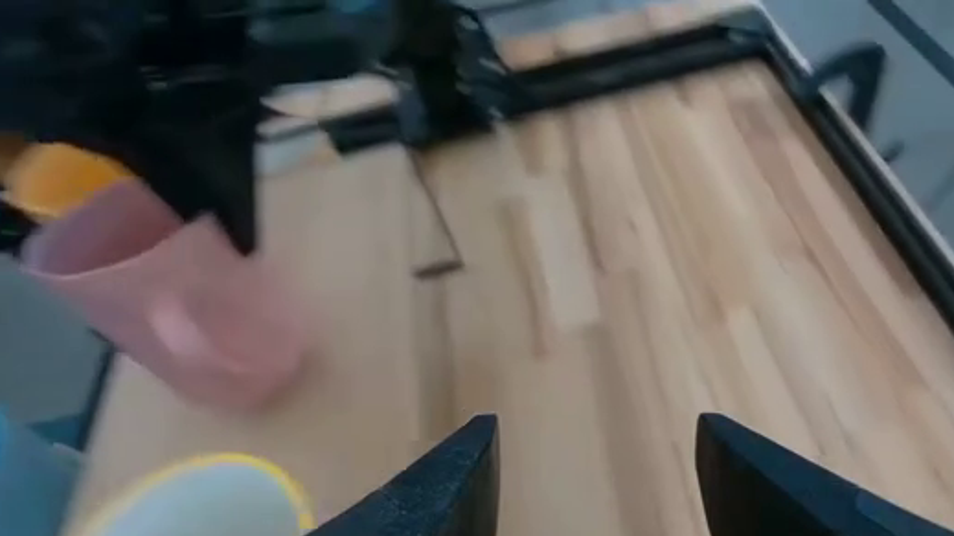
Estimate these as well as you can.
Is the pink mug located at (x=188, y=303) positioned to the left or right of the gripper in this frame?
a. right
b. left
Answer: b
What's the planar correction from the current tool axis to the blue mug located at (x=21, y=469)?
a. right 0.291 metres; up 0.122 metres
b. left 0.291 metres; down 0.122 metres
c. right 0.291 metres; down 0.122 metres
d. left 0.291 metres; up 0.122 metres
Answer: b
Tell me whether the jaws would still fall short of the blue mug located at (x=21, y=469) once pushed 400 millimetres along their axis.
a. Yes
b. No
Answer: b
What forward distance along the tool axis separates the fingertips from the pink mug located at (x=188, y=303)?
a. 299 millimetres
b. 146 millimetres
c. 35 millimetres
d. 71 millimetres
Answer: b
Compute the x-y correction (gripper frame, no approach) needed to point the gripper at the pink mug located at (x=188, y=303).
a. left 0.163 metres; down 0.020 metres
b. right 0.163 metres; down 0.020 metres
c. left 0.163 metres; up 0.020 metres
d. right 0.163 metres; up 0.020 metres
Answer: a
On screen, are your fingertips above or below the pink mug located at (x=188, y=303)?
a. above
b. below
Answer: b
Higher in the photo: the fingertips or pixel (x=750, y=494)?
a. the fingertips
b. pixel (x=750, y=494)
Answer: a
